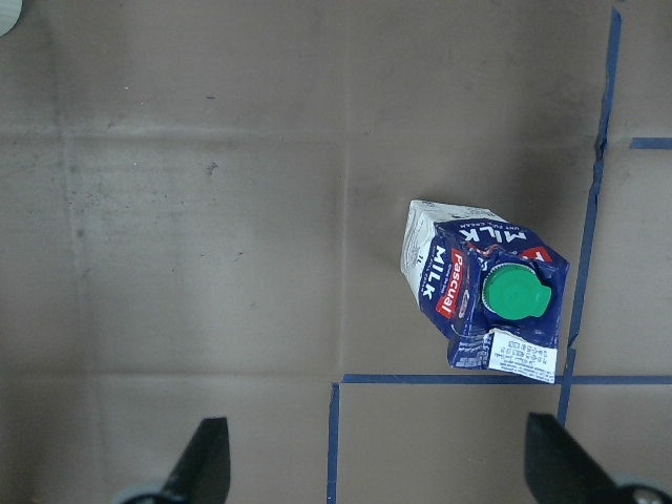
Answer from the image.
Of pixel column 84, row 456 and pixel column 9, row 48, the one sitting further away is pixel column 84, row 456.
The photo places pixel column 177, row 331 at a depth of 0.471 metres.
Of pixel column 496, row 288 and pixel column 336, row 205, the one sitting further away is pixel column 336, row 205.
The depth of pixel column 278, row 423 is 0.497 metres.
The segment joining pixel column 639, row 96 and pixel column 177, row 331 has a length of 0.473 metres.
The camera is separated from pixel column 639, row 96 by 0.426 metres.
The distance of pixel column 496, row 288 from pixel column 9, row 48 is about 0.433 metres.
